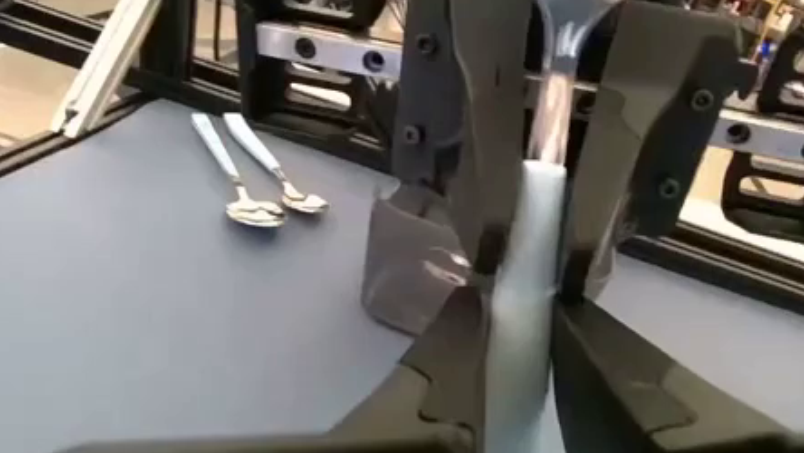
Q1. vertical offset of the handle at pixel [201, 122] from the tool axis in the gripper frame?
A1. 34 millimetres down

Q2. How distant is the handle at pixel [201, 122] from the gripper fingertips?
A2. Around 439 millimetres

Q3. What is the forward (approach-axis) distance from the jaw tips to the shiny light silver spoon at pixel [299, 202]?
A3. Around 305 millimetres

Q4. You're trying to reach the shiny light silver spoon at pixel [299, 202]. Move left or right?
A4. Left

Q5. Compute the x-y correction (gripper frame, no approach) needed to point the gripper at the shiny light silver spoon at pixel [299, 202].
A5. 123 millimetres to the left; 77 millimetres down

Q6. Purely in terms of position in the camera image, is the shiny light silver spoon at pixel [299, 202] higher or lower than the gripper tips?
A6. Higher

